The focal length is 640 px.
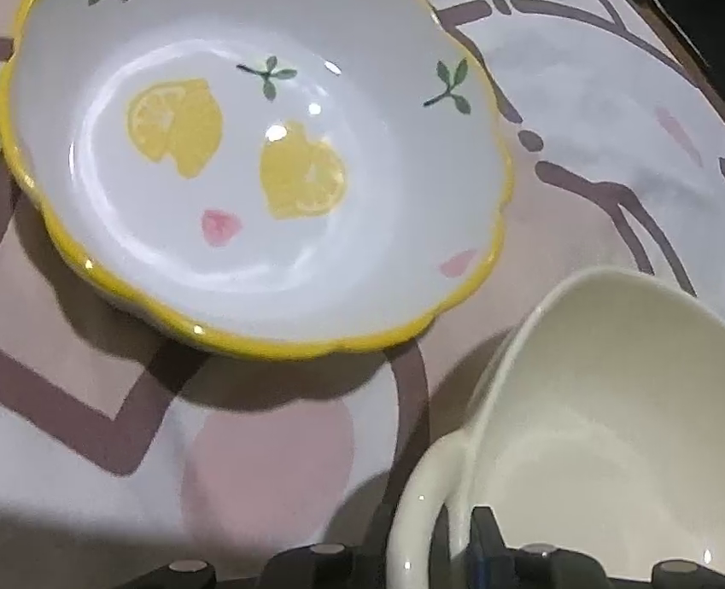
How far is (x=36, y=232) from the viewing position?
16.1cm

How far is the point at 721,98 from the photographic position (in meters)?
1.731

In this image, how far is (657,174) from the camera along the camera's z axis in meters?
0.327

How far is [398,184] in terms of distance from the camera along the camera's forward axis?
209 millimetres

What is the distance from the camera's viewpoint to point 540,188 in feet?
0.883

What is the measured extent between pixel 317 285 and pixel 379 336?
43 millimetres

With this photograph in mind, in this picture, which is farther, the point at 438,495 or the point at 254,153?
the point at 254,153

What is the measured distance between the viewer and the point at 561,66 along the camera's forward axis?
0.319 m

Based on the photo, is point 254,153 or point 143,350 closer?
point 143,350

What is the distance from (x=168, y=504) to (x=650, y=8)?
6.735ft

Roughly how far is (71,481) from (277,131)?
12.1 cm

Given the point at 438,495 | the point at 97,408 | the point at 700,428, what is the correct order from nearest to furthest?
1. the point at 438,495
2. the point at 97,408
3. the point at 700,428

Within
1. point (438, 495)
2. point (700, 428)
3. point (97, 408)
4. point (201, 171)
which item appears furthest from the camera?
point (700, 428)

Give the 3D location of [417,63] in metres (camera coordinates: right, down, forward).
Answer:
(0.017, -0.081, 0.212)

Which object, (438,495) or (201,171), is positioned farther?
(201,171)

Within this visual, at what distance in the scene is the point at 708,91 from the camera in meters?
1.715

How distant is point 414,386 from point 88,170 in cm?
11.9

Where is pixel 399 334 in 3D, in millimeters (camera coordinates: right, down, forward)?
(9, 9, 150)

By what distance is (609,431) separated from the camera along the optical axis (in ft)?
0.671

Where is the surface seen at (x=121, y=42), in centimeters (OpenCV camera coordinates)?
(-7.7, -8.1, 18.1)

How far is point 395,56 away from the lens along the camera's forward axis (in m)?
0.213

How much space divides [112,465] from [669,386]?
0.591 ft
